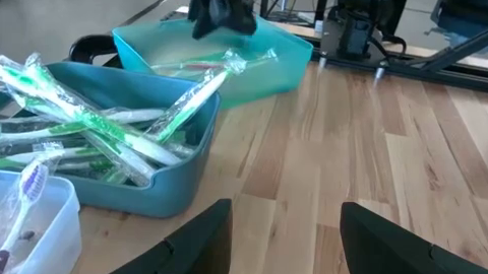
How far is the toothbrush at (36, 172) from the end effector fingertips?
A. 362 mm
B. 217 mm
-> B
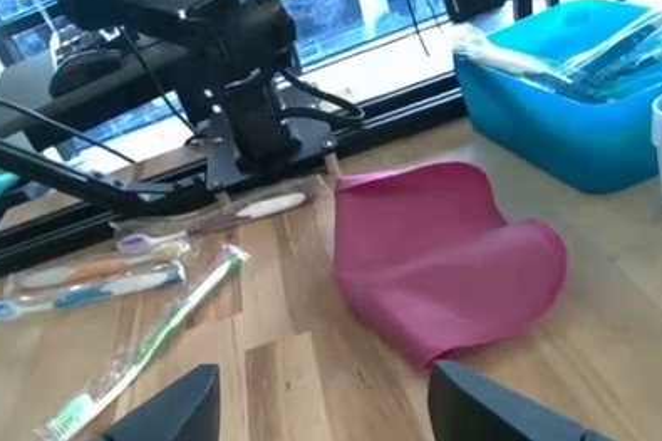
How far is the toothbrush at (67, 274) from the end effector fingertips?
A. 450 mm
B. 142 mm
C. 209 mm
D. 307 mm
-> A
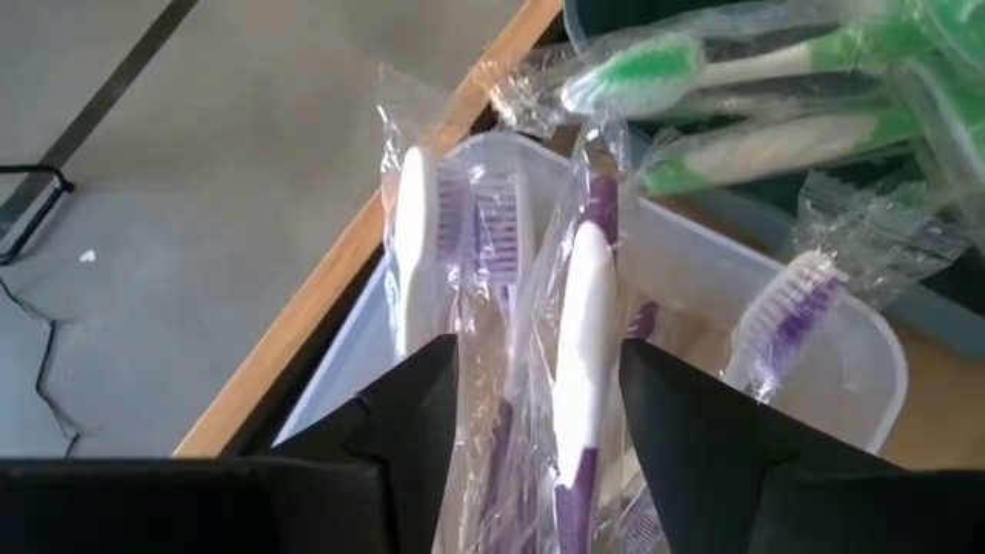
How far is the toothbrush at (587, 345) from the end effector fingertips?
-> 12 mm.
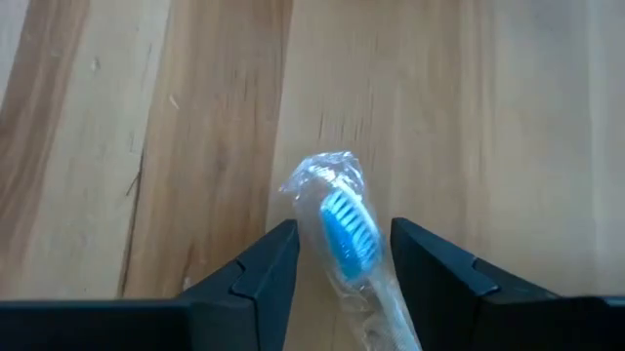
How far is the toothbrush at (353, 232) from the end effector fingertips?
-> 17 mm.
